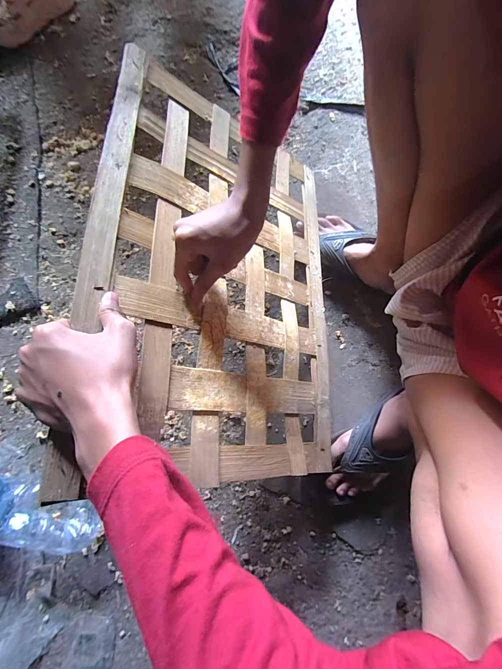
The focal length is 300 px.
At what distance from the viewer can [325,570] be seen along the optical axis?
478mm

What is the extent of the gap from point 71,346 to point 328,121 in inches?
26.87

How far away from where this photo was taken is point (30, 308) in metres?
0.556

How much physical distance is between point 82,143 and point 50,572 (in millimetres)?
810

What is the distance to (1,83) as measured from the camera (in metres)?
0.667

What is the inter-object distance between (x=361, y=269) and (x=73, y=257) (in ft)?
1.800

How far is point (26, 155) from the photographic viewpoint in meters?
0.647

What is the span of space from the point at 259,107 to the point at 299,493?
51.7cm

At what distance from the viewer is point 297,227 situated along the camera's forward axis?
559 millimetres

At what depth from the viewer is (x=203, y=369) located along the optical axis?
343mm

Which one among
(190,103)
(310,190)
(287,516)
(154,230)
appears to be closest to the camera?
(154,230)

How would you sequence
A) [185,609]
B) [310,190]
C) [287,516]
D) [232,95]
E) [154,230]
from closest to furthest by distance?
[185,609] → [154,230] → [287,516] → [310,190] → [232,95]

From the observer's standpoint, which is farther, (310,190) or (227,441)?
(310,190)

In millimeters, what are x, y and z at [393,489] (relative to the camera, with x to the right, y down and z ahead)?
(228, 248, 482)

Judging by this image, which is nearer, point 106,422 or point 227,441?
point 106,422

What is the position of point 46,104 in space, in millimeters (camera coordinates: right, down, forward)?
(-457, -513, 673)

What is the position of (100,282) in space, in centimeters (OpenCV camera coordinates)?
(-14.6, -5.1, 29.2)

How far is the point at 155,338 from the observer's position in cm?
31.7

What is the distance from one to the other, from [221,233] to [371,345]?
1.251ft

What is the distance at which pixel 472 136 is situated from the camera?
0.258 meters

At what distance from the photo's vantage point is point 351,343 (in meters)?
0.554

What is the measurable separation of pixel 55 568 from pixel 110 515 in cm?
43.8
